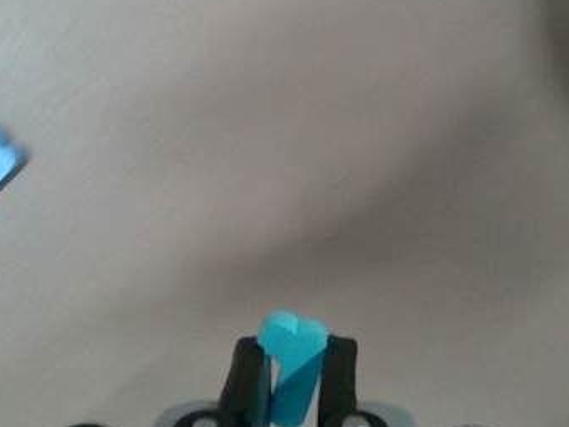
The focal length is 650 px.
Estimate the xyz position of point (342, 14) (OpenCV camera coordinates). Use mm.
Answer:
(20, -70, 223)

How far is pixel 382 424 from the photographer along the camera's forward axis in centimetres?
12.3

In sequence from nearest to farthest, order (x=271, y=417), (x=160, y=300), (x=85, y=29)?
(x=271, y=417)
(x=85, y=29)
(x=160, y=300)

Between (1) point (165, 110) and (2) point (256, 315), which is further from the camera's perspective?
(2) point (256, 315)

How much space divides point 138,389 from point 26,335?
4.3cm

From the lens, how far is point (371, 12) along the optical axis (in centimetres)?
22.4

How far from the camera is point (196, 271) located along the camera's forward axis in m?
0.238

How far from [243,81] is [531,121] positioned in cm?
11.0

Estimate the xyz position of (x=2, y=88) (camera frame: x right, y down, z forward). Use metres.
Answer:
(-0.092, -0.041, 0.217)

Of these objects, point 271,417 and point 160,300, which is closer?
point 271,417

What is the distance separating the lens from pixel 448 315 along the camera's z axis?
0.254 meters

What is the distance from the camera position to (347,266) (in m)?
0.244

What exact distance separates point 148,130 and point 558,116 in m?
0.152

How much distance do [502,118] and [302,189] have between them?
0.080m

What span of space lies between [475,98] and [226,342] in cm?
12.8

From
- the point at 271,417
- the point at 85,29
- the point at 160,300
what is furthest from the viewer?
the point at 160,300

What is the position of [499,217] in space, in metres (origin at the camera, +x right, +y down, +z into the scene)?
(0.083, 0.002, 0.247)

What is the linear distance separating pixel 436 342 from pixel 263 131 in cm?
10.6

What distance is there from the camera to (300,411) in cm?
16.0

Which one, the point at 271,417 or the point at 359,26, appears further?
the point at 359,26

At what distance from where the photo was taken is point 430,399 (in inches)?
10.26

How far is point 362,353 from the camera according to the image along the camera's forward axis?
0.829 feet

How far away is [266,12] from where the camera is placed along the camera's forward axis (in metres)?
0.221
